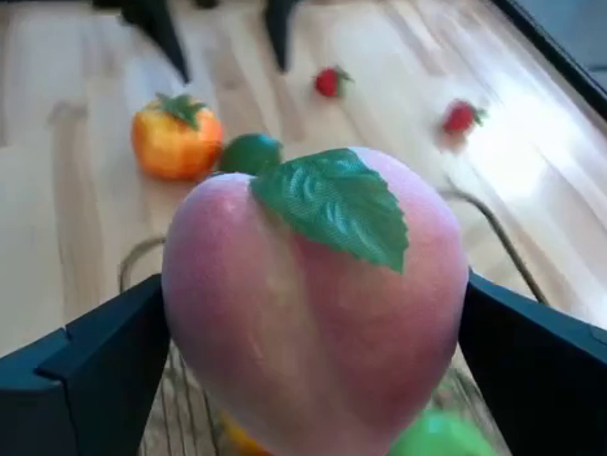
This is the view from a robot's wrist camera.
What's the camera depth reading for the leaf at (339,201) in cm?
8.4 cm.
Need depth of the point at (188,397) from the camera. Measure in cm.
29.1 cm.
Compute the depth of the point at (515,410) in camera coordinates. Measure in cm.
8.5 cm.
